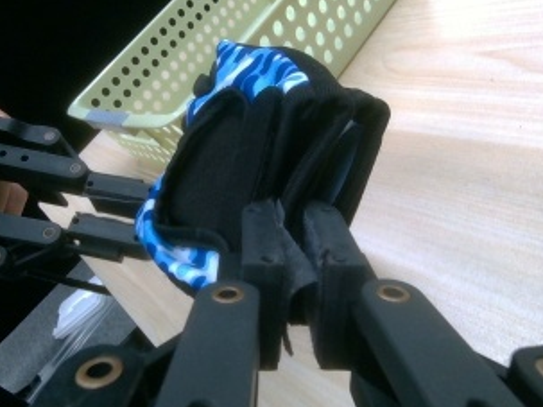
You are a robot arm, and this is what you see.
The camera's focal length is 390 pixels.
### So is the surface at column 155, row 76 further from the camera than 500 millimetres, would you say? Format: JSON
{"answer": false}

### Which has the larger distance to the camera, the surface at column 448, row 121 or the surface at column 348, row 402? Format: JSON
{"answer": "surface at column 448, row 121"}

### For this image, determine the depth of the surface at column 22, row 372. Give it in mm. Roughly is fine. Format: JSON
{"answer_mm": 1379}

